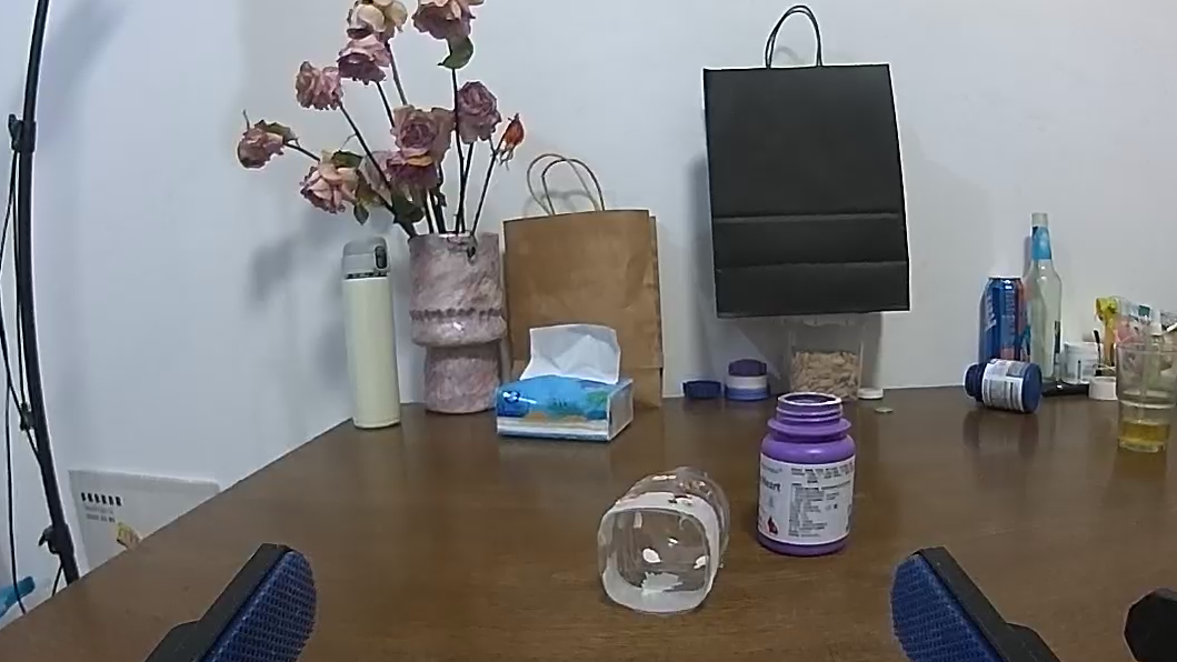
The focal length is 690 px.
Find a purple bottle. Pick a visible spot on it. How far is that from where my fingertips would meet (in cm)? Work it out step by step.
Where the fingertips would meet: pixel (599, 529), depth ≈ 13.1 cm
Purple bottle: pixel (806, 453), depth ≈ 40.6 cm
Ahead = object depth - fingertip depth = 40.6 - 13.1 = 27.5 cm
Right of the fingertips ≈ 12.7 cm
Down from the fingertips ≈ 2.9 cm
Total distance = sqrt(ahead^2 + right^2 + down^2) = sqrt(27.5^2 + 12.7^2 + 2.9^2) = 30.4 cm
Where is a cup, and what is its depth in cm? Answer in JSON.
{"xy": [1151, 363], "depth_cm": 52.4}
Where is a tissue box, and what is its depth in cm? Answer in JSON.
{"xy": [571, 409], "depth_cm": 72.8}
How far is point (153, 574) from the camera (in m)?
0.377
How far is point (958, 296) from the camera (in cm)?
93.4
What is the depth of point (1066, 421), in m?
0.685
